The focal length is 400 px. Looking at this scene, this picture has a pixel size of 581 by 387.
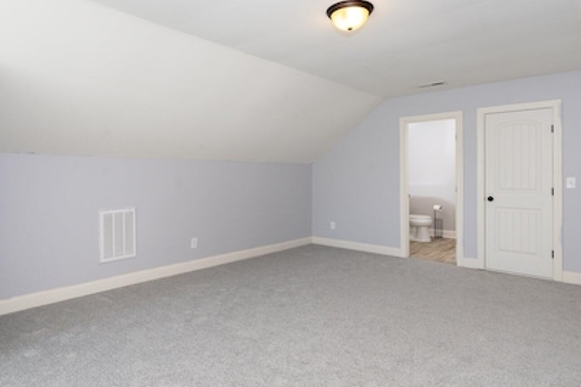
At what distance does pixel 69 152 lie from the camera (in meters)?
3.85

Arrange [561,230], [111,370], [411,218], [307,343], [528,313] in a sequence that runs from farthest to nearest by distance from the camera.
[411,218] → [561,230] → [528,313] → [307,343] → [111,370]

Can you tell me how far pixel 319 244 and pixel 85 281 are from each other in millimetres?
3857

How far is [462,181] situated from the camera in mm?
5387

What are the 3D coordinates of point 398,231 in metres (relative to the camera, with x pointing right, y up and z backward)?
(1.57, -0.56, -5.96)

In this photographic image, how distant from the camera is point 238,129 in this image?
16.1 ft

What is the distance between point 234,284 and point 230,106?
6.51ft

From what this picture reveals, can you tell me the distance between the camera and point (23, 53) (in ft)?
8.90

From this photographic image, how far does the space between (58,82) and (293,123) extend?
3010 mm

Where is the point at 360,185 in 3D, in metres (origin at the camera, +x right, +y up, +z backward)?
(1.09, 0.13, -6.35)

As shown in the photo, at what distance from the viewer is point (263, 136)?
17.5 ft

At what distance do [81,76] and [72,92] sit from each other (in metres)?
0.20

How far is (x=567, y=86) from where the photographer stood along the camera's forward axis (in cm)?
467

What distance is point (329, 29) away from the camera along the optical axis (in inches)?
128

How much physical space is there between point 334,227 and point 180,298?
3377mm

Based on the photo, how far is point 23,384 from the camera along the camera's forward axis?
227 cm

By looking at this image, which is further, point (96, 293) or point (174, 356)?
point (96, 293)

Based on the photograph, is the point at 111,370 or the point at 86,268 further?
the point at 86,268

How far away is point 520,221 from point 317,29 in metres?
3.55

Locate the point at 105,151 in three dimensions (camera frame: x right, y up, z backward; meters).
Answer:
(-1.95, 0.44, -4.09)

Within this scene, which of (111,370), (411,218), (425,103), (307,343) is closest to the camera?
(111,370)

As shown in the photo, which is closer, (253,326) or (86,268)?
(253,326)

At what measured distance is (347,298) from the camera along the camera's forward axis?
4.00m
